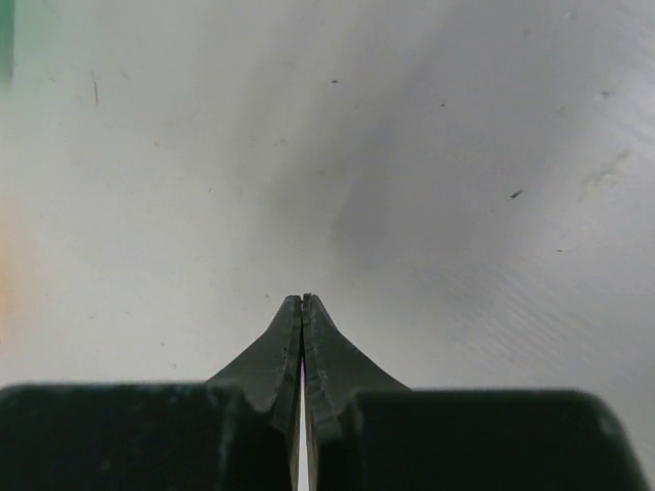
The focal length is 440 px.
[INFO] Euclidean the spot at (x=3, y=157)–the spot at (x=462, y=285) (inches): 9.7
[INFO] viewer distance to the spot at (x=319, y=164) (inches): 6.7
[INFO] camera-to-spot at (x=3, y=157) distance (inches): 9.2
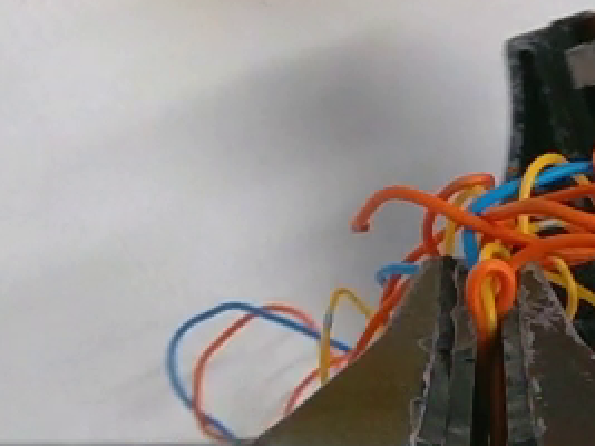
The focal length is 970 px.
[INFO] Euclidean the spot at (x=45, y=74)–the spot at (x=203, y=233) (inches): 2.9
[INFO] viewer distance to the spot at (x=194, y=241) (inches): 12.5
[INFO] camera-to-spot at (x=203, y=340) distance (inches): 12.0
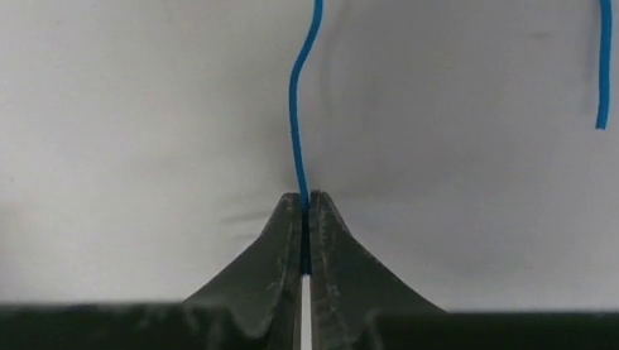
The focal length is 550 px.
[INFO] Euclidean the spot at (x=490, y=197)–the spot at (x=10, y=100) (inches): 6.7
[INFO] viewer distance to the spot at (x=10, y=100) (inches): 7.8
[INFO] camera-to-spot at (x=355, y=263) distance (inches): 3.7
